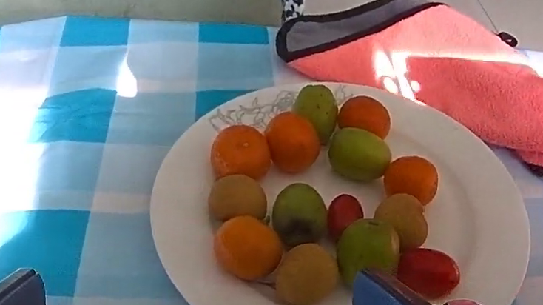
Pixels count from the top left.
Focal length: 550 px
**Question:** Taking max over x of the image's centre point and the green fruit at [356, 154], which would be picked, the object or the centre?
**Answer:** The object.

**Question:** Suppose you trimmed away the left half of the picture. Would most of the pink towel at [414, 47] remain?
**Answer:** Yes.

